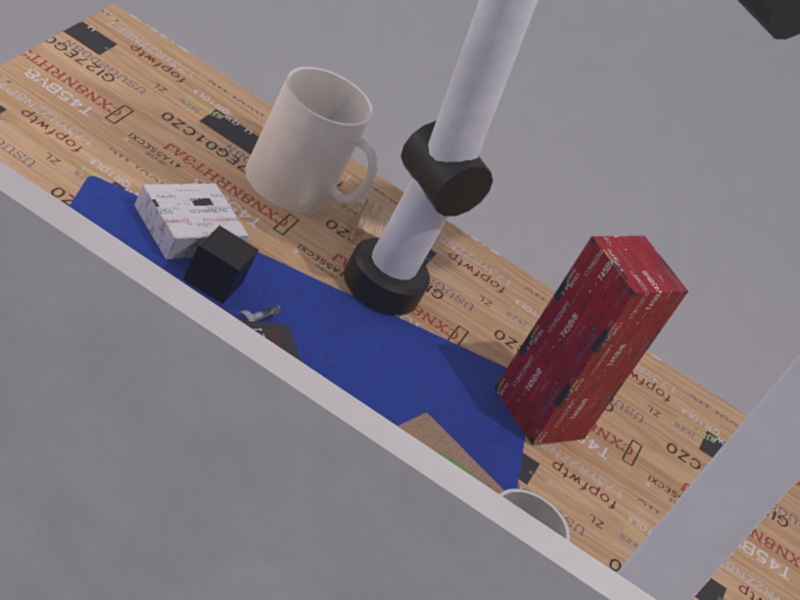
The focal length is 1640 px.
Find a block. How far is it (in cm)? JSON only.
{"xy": [370, 222], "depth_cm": 164.7}
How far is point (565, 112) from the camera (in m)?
3.904
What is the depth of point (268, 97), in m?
3.397
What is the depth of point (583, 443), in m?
1.561
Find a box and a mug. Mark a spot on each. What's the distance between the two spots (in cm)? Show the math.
Box: at (185, 216), depth ≈ 151.6 cm
Mug: at (311, 142), depth ≈ 159.1 cm
Difference across the image ≈ 13.6 cm
Depth difference = 159.1 - 151.6 = 7.5 cm
Distance = √(difference across the image² + depth difference²) = √(13.6² + 7.5²) = 15.5 cm
